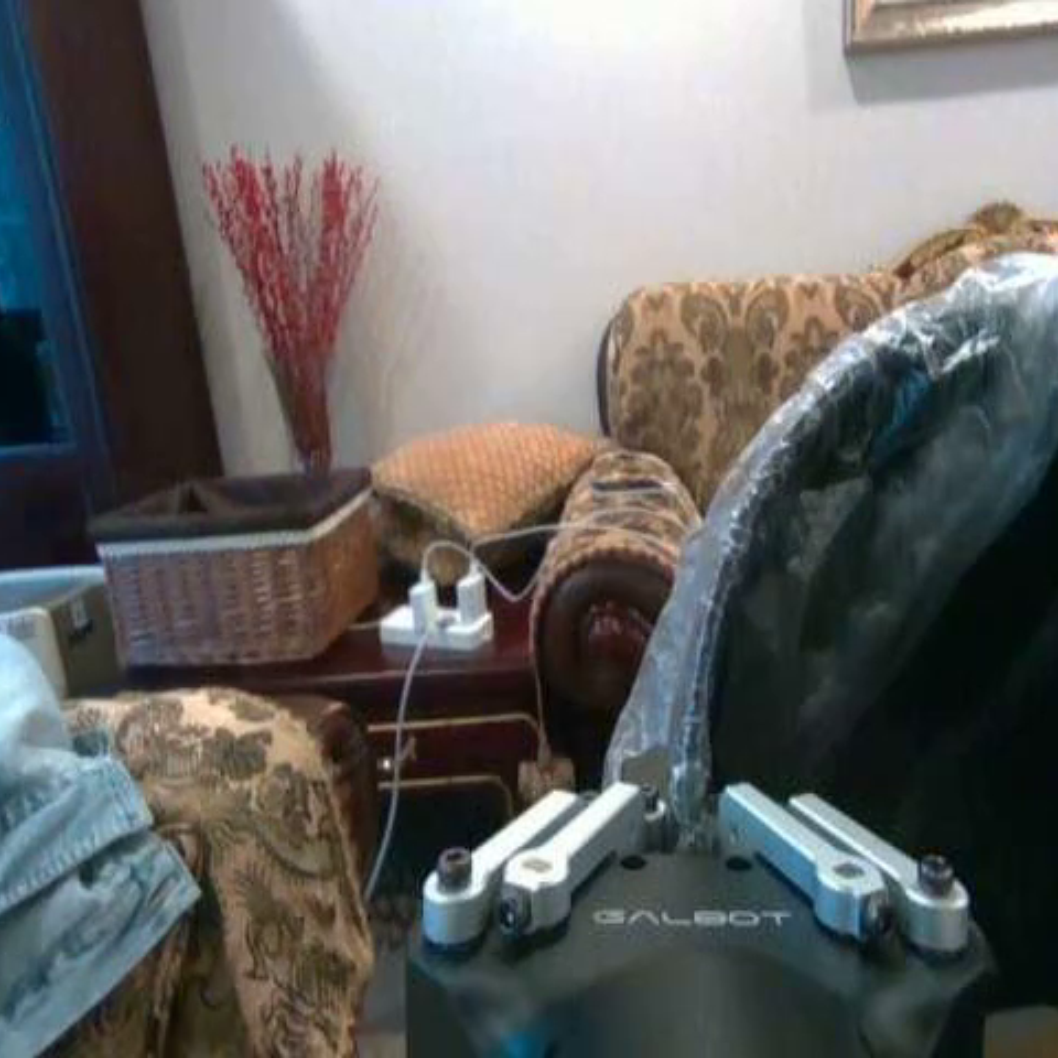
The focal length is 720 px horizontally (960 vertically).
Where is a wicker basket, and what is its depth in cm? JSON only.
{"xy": [234, 571], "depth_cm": 132.3}
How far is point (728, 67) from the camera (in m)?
1.888
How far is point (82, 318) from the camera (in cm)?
163.3
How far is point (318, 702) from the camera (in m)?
0.854
